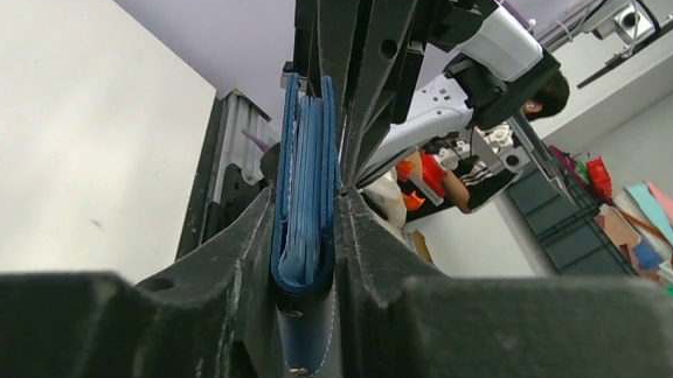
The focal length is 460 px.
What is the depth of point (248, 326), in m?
0.071
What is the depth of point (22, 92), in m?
0.440
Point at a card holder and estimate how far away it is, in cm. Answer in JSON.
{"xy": [302, 260], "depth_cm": 11.3}
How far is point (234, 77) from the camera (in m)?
0.816
